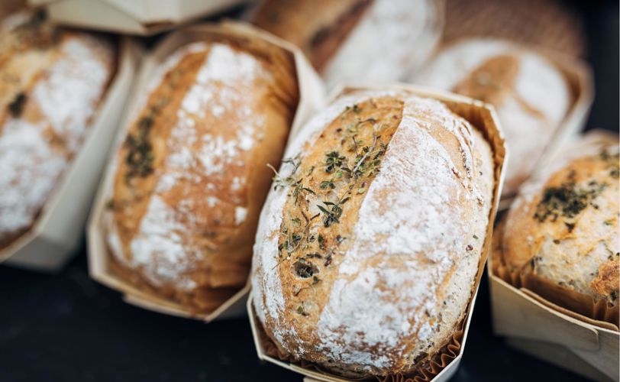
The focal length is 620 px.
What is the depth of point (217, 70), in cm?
39.2
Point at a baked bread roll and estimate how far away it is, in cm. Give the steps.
Location: (373, 235)
Opposite edges: (323, 366), (424, 100)
Apparent span = √((424 - 323)² + (366 - 100)²) = 285 px
Real span ≈ 14.0 cm
Depth = focal length · real span / apparent span = 620 · 14.0 / 285 = 30.5 cm
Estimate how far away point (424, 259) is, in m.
0.29
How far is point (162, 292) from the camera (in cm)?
39.3
